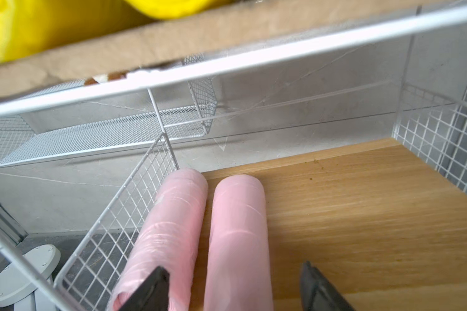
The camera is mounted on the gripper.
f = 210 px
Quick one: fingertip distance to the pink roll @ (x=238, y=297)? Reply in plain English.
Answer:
That's about 0.024m.
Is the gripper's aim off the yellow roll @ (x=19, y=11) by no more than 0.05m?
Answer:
nope
